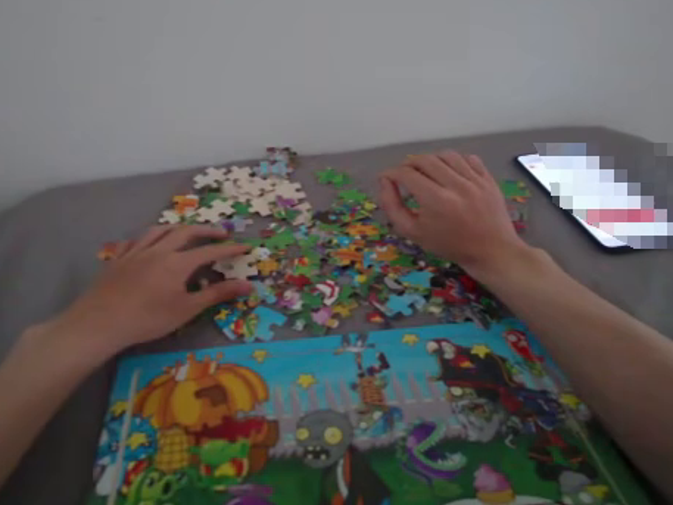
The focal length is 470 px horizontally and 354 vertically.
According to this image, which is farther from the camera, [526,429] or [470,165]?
[470,165]

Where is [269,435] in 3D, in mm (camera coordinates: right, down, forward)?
(-42, 142, 324)

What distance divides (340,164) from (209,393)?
0.305 m

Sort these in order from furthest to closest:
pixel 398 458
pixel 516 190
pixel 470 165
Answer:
pixel 516 190 → pixel 470 165 → pixel 398 458

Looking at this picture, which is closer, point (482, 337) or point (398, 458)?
point (398, 458)

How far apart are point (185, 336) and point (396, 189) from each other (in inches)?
8.56

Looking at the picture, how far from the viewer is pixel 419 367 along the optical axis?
1.171ft

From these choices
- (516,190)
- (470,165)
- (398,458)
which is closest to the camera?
(398,458)

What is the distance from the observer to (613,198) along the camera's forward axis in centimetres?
48.9

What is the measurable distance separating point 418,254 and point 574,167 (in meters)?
0.214

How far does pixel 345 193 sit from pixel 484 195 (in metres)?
0.150

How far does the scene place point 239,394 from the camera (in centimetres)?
34.1

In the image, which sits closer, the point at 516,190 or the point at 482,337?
the point at 482,337

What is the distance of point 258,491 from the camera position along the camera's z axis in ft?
0.998

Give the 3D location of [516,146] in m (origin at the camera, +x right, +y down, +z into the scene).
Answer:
(0.196, -0.154, 0.511)

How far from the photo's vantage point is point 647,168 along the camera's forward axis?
47.9 cm

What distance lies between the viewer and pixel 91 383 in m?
0.343

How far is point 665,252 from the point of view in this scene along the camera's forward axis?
1.375ft

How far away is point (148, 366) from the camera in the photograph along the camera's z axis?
35.2cm

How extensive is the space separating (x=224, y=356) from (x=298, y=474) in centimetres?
10.0

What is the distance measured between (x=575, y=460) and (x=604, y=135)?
0.388 m

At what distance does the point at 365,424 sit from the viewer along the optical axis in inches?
13.01

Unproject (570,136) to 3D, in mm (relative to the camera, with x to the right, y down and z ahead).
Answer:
(250, -165, 501)
